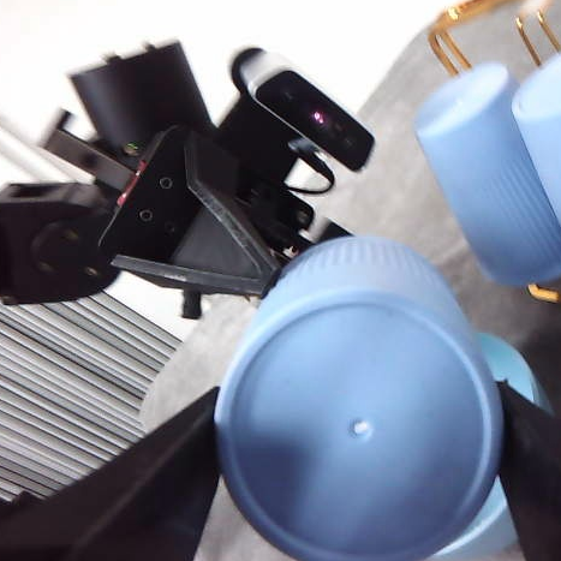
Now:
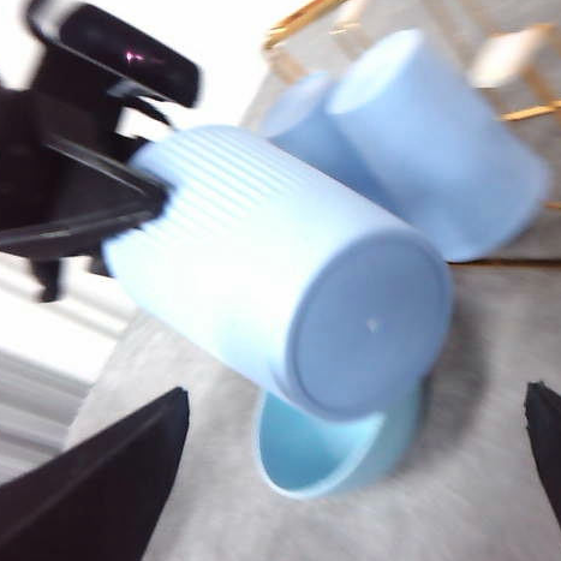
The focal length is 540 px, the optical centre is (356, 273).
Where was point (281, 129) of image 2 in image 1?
[437, 128]
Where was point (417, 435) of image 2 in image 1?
hidden
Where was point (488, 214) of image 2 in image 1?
out of view
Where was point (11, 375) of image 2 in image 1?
[108, 316]
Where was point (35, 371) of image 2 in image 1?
[130, 317]
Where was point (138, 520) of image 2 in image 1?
on the gripper
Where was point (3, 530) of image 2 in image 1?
on the gripper
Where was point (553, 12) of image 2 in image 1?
out of view
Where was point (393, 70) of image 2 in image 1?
out of view
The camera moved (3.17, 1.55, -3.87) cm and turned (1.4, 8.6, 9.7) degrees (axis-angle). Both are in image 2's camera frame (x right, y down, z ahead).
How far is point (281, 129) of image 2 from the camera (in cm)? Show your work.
In image 1: (437, 128)
Lens distortion: small
Without the rotation = (437, 128) rotated by (-1.4, -8.6, -9.7) degrees = (331, 138)
Disparity in x = 331 - 281 = 50 px
Pixels from centre = 331 - 356 = -25 px
Depth = (focal length · move right - pixels from centre · move ahead) / disparity = (540 · 3.17 - (-25) · (-3.87)) / 50 = (1711.8 - 96.75) / 50 = 1615.05 / 50 = 32.3 cm
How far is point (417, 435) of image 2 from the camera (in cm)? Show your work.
In image 1: hidden, so can't triangulate
Depth by eye ≈ 32.6 cm
